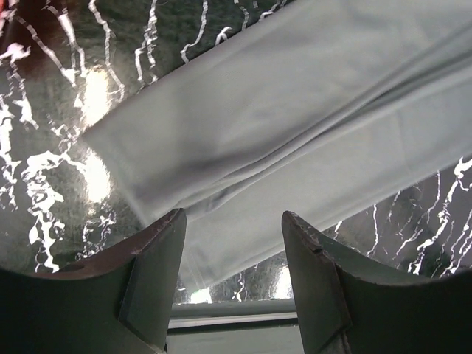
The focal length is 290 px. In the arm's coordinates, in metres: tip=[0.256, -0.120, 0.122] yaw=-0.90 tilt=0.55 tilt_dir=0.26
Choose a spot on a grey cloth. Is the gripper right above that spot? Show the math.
Grey cloth: at (333, 105)
Spot straight below the gripper: (203, 156)
Offset right in the picture ≈ 0.119 m
Offset up in the picture ≈ 0.044 m
Picture right, in the arm's axes = (cos(yaw), sin(yaw)) = (cos(-0.90), sin(-0.90)) = (0.622, -0.783)
Picture up, in the arm's axes = (-sin(yaw), cos(yaw)) = (0.783, 0.622)
Move = offset right × picture right + offset up × picture up = 0.119 × (0.622, -0.783) + 0.044 × (0.783, 0.622) = (0.108, -0.066) m
New position = tip + move = (0.256, -0.120) + (0.108, -0.066) = (0.364, -0.186) m
Distance to move = √(0.108² + (-0.066)²) = 0.127 m
Lined up (within 0.02 m)? 0.127 ≥ 0.02, so no
